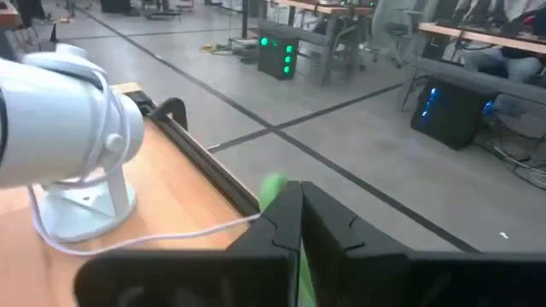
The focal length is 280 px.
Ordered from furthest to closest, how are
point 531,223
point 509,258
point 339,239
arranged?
point 531,223 > point 339,239 > point 509,258

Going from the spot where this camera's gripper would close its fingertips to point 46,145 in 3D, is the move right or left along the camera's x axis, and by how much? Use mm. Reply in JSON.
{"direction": "left", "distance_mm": 185}

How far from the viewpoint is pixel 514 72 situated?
2.278 m

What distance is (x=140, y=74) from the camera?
3013 mm

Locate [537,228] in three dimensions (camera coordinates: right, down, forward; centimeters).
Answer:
(149.0, 43.5, 154.5)

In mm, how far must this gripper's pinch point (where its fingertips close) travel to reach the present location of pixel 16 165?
214

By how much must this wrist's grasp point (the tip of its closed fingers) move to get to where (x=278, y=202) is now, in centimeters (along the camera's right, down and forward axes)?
(-0.9, -0.3, -2.6)

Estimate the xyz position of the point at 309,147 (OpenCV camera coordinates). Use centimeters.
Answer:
(27.1, -2.4, 205.3)

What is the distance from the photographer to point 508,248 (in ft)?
4.617

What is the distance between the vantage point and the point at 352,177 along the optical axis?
1795 mm

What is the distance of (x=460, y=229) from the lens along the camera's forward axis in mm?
1491

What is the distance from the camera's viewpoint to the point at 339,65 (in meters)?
3.377

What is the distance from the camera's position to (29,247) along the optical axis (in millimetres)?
280

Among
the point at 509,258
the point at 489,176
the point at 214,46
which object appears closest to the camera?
the point at 509,258

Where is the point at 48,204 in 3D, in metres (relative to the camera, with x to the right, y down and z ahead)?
(-0.259, 0.061, 0.316)

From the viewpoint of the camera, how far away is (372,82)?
11.277 feet

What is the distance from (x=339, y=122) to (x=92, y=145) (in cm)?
233.0

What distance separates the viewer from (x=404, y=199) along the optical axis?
5.437 ft

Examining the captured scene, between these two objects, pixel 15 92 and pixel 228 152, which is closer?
pixel 15 92

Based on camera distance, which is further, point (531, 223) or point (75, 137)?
point (531, 223)

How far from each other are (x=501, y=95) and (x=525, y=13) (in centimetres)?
67.3

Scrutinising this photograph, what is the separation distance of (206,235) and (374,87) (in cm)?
336.7

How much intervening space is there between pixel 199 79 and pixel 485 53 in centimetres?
279.6

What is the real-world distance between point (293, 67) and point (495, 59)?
191.0 cm

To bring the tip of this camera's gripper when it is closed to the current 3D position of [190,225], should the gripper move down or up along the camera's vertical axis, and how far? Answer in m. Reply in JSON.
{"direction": "down", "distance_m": 0.068}

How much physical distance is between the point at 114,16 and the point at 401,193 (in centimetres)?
602.2

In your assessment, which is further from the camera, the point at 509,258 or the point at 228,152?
the point at 228,152
